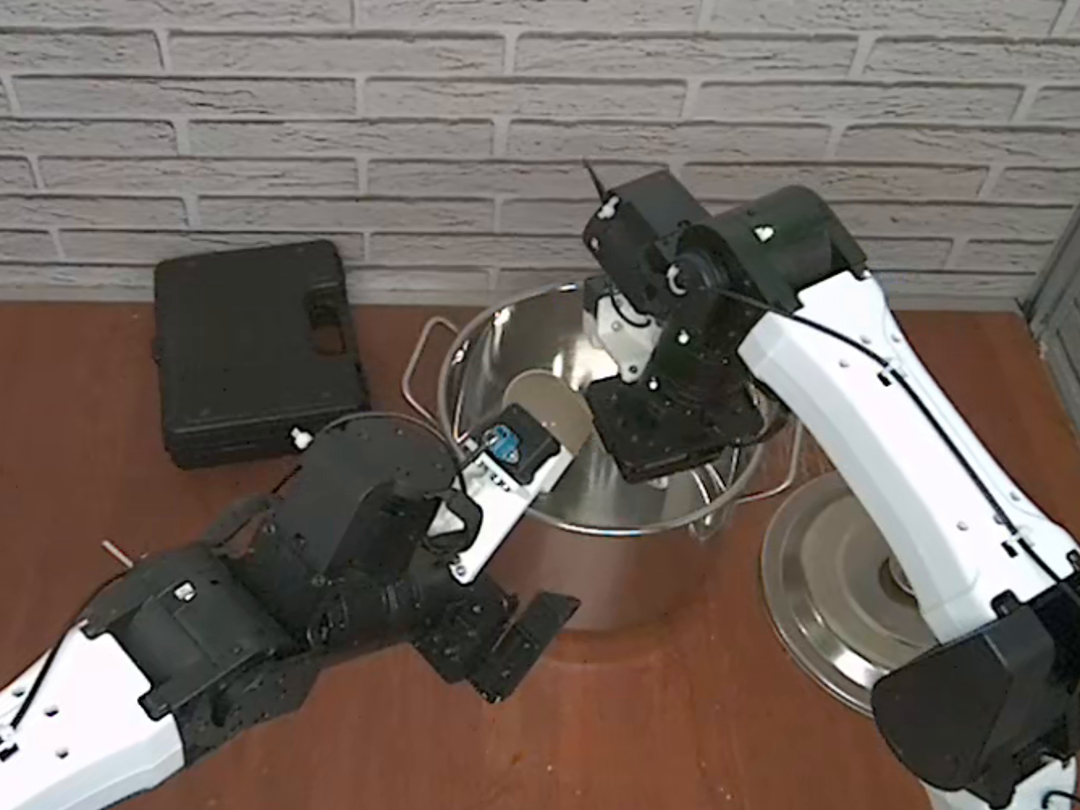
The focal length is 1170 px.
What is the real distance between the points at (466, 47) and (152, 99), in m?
0.294
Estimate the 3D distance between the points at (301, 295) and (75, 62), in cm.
29.6
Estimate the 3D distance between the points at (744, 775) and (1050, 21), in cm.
70.1
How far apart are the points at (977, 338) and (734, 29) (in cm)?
44.4
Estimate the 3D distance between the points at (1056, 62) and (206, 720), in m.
0.974
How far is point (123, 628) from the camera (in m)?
0.496
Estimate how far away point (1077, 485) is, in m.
1.097
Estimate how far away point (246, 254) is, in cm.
120.8
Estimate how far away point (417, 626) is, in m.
0.603
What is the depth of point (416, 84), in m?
1.072
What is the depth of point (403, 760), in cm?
91.6
